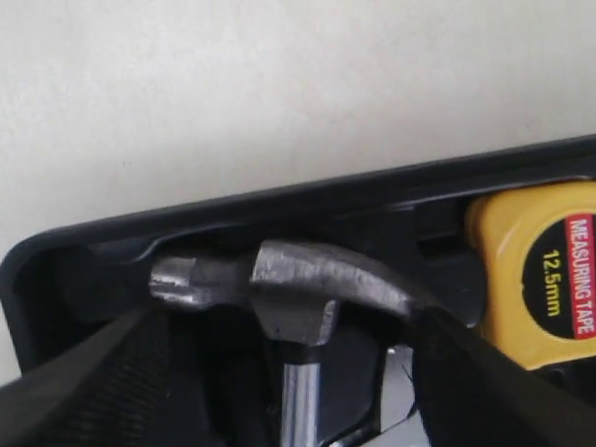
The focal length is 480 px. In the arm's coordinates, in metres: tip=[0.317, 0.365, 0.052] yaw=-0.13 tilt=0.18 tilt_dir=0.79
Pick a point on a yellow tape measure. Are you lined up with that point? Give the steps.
Yellow tape measure: pixel (548, 265)
Going straight down, the gripper lands at: (279, 322)
Error right in the picture ≈ 0.087 m
Error up in the picture ≈ 0.012 m
Picture right, in the arm's axes = (cos(yaw), sin(yaw)) = (cos(-0.13), sin(-0.13)) = (0.992, -0.130)
Picture up, in the arm's axes = (-sin(yaw), cos(yaw)) = (0.130, 0.992)
Move = error right × picture right + error up × picture up = 0.087 × (0.992, -0.130) + 0.012 × (0.130, 0.992) = (0.088, 0.001) m
New position = tip + move = (0.317, 0.365) + (0.088, 0.001) = (0.405, 0.366) m
Distance to move = √(0.088² + 0.001²) = 0.088 m
Lined up (within 0.02 m)? 0.088 ≥ 0.02, so no
